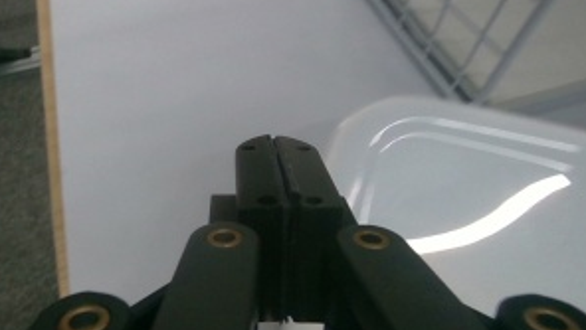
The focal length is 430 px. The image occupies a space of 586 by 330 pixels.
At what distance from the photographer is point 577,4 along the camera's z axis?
0.246 metres

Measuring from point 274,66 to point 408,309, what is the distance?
0.175 metres

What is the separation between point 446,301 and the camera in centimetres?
6.4

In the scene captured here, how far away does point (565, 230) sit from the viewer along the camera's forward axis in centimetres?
18.4

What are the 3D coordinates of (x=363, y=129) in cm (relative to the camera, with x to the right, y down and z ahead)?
(3.0, -1.6, 19.6)

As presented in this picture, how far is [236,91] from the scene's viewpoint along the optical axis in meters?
0.208

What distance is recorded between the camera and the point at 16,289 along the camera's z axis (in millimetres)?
759

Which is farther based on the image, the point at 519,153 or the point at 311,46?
the point at 311,46

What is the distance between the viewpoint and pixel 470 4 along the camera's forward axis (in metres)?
0.239

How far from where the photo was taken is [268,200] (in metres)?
0.090

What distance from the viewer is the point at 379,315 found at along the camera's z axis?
6.2 centimetres

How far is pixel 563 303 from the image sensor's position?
0.223 feet

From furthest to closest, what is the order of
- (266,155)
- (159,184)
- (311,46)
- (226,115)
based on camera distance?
1. (311,46)
2. (226,115)
3. (159,184)
4. (266,155)

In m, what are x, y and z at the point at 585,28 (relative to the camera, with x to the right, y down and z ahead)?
(0.145, -0.068, 0.236)

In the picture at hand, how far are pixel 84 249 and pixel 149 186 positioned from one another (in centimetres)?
3.6

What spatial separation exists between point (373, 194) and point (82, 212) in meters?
0.119

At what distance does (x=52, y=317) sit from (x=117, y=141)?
0.457ft

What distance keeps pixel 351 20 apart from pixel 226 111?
3.69 inches

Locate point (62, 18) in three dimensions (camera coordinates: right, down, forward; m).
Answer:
(-0.126, -0.081, 0.225)

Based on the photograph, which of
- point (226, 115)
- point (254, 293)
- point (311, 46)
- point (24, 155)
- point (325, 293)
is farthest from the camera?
point (24, 155)

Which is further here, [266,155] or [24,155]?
[24,155]

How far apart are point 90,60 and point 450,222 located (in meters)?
0.185
